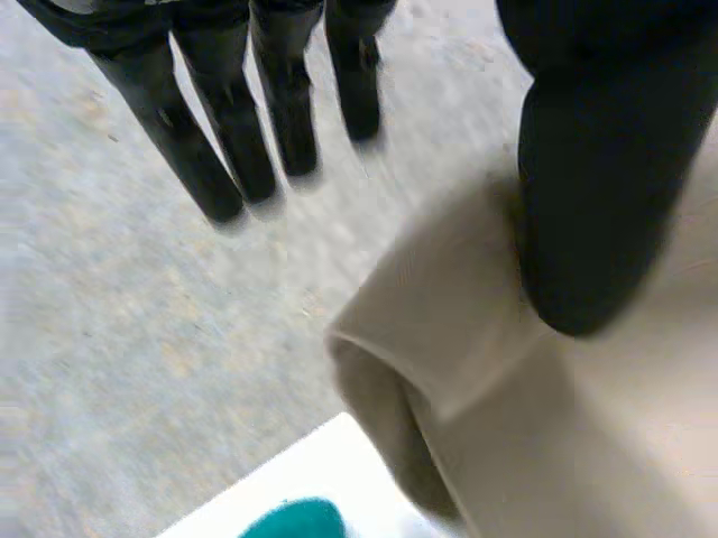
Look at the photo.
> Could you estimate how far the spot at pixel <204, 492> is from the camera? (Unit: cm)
47.2 cm
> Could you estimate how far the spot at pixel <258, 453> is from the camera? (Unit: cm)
48.3 cm
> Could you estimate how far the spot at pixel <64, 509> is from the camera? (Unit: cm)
44.2 cm
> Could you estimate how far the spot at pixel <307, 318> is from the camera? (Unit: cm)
48.7 cm
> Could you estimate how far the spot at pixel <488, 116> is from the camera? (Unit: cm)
52.4 cm
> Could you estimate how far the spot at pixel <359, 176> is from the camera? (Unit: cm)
49.2 cm
